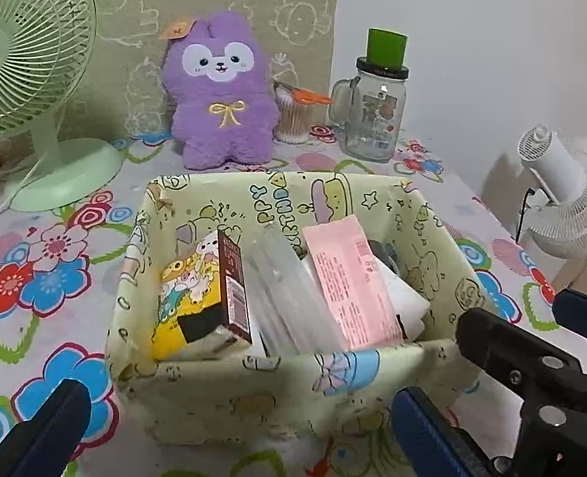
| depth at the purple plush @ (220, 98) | 0.41 m |
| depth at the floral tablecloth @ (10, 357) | 0.21 m |
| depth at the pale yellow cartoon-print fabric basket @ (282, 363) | 0.13 m |
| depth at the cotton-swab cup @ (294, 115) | 0.50 m |
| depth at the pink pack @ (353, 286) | 0.21 m |
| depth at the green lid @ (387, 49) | 0.42 m |
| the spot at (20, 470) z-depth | 0.05 m |
